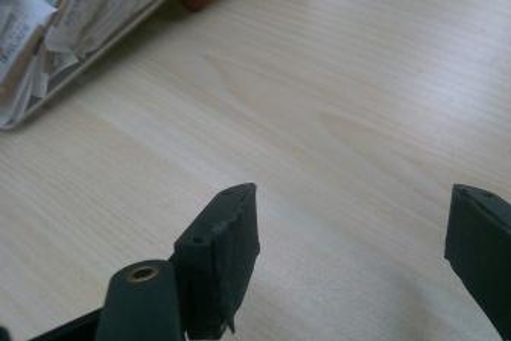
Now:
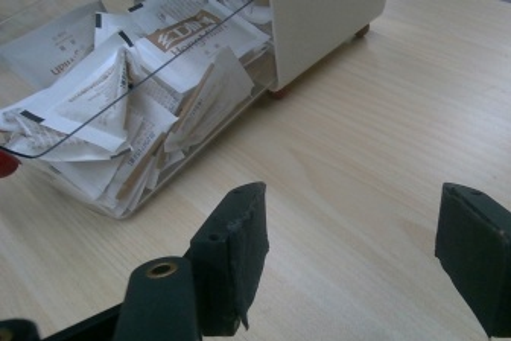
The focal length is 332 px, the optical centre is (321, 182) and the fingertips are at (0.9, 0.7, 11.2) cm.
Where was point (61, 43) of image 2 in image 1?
out of view
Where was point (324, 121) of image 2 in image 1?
[243, 29]
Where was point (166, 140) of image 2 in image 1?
[47, 36]
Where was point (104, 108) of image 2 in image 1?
out of view
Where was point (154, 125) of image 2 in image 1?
[27, 16]
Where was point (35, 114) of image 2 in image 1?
out of view
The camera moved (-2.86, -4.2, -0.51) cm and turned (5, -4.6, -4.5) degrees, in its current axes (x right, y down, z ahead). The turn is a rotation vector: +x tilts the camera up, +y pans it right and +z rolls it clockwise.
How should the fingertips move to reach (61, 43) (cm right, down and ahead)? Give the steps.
In image 1: out of view, so can't triangulate
Depth ≈ 21.0 cm
Right of the camera ≈ -16.7 cm
Down from the camera ≈ -8.9 cm
Offset = (right, down, depth) − fingertips = (-16.7, -8.9, 21.0) − (0.9, 0.7, 11.2) = (-17.6, -9.6, 9.8) cm
Between the fingers? no
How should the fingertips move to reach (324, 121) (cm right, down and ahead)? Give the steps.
In image 1: (243, 29)
Lens distortion: small
Corrected for the turn = (243, 29) rotated by (-5, 4.6, 4.5) degrees = (283, 60)
Shift in y = 60 − 121 = -61 px
Pixels from centre = 60 − 182 = -122 px
Depth = (focal length × move down − pixels from centre × move ahead) ÷ shift = (332 × (-4.2) − (-122) × (-0.51)) ÷ (-61) = (-1394.4 − 62.22) ÷ (-61) = -1456.62 ÷ (-61) = 23.9 cm
Right of the camera = (x − centre x) × depth ÷ focal length = (324 − 321) × 23.9 ÷ 332 = 0.2 cm
Down from the camera = (y − centre y) × depth ÷ focal length = (121 − 182) × 23.9 ÷ 332 = -4.4 cm
Offset = (right, down, depth) − fingertips = (0.2, -4.4, 23.9) − (0.9, 0.7, 11.2) = (-0.7, -5.1, 12.7) cm
Between the fingers? no
